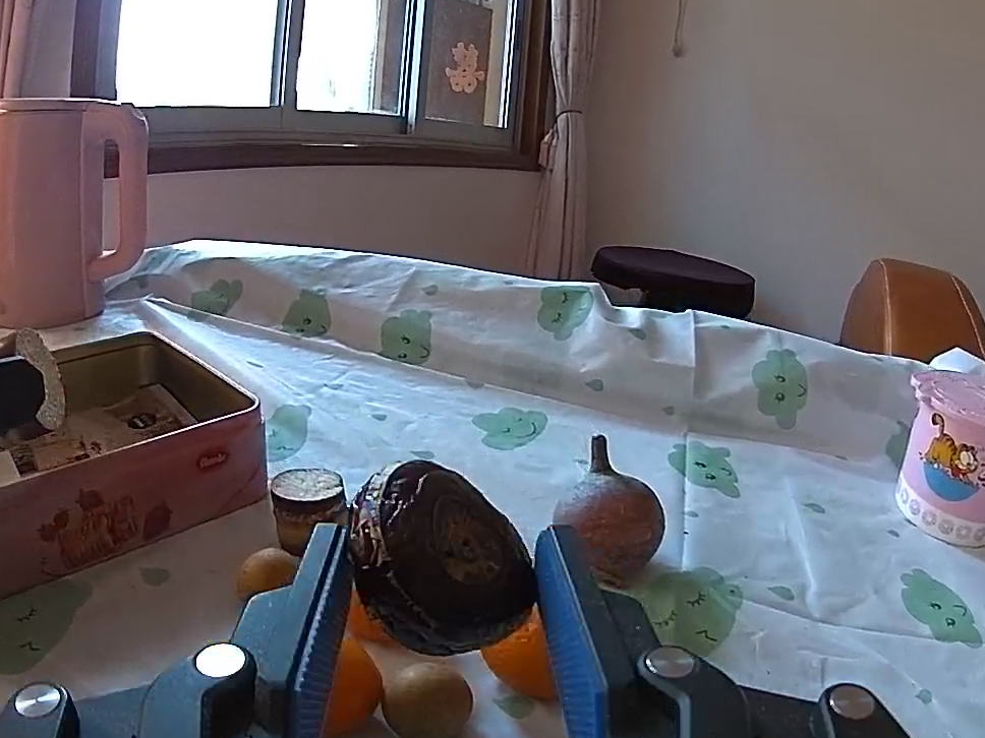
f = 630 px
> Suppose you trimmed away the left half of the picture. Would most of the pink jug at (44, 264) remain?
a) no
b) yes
a
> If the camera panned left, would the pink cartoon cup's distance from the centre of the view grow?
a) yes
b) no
a
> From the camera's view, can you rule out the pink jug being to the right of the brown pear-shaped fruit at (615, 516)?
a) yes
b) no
a
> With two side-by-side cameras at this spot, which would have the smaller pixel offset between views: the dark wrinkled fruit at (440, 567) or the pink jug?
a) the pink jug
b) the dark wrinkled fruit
a
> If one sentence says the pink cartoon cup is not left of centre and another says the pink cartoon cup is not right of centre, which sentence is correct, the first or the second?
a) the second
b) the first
b
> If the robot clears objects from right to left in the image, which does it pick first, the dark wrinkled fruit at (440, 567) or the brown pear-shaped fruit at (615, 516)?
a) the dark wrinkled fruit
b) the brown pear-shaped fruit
b
